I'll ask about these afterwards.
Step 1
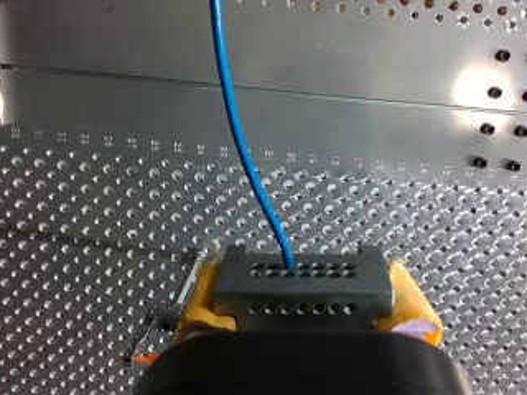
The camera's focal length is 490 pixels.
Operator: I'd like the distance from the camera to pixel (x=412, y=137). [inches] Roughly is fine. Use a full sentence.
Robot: Measured from the camera, pixel (x=412, y=137) is 17in away.
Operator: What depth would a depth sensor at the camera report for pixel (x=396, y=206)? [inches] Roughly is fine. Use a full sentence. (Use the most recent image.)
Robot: Pixel (x=396, y=206) sits 18in from the camera.
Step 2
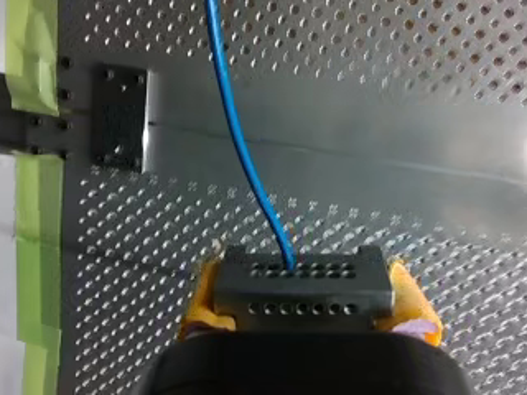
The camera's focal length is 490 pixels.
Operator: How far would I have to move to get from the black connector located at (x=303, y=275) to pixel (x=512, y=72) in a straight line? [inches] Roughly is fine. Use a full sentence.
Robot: Going straight from the black connector located at (x=303, y=275) to pixel (x=512, y=72) covers 15in.
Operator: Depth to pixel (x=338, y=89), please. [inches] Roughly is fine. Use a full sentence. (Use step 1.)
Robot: The picture puts pixel (x=338, y=89) at a depth of 17in.
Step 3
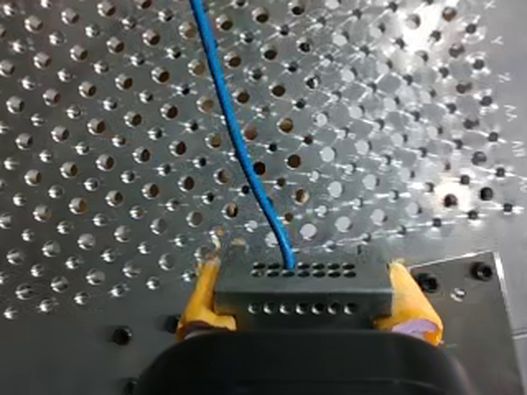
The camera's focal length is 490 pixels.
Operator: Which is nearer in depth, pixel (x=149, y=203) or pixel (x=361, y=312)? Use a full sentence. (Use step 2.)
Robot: Between pixel (x=149, y=203) and pixel (x=361, y=312), the one that comes first in depth is pixel (x=361, y=312).
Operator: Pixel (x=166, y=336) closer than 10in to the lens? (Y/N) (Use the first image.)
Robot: N
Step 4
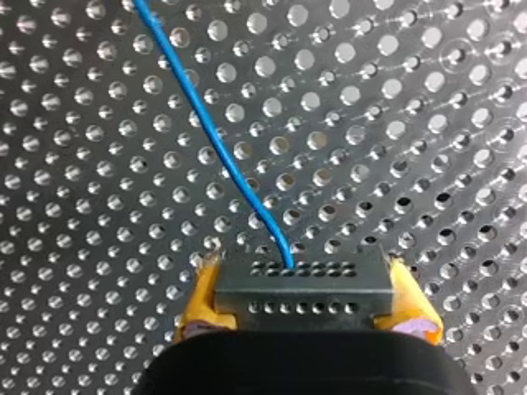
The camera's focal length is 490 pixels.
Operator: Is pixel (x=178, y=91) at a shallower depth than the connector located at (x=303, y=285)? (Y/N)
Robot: N
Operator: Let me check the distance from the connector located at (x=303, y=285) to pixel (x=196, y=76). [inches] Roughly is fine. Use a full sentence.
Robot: Measured in 3D, the distance from the connector located at (x=303, y=285) to pixel (x=196, y=76) is 7in.
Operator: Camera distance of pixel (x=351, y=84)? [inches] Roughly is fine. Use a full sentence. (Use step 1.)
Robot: Relative to the camera, pixel (x=351, y=84) sits at a depth of 16in.
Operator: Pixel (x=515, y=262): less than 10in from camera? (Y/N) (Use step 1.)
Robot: N
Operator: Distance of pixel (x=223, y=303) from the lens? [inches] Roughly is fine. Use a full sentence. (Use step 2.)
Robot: Looking through the camera, pixel (x=223, y=303) is about 5in away.
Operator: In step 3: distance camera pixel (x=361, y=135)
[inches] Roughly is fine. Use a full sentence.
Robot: Along the camera's viewing axis, pixel (x=361, y=135) is 11in out.
